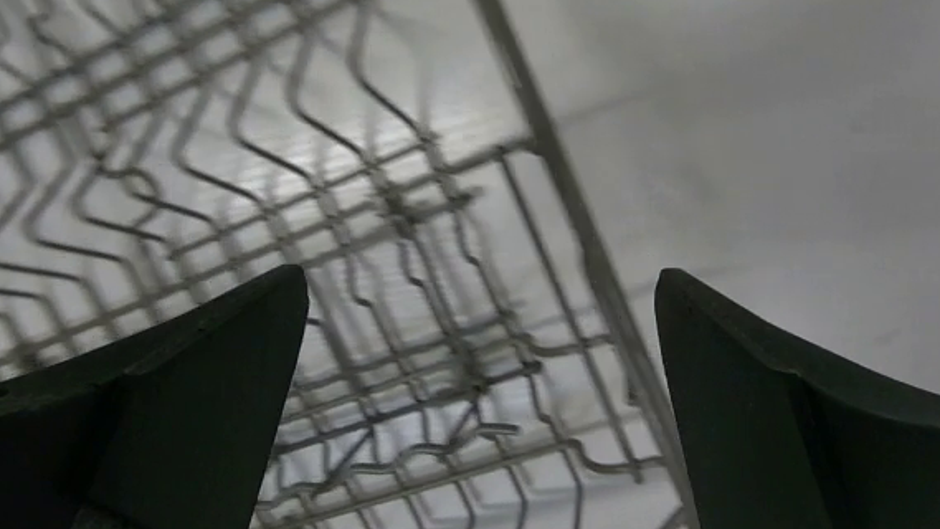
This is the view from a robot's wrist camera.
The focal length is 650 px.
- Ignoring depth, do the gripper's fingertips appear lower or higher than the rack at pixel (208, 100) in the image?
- lower
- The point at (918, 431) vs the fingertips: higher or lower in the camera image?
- lower
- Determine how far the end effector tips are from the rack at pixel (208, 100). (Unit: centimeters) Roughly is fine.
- 22 centimetres
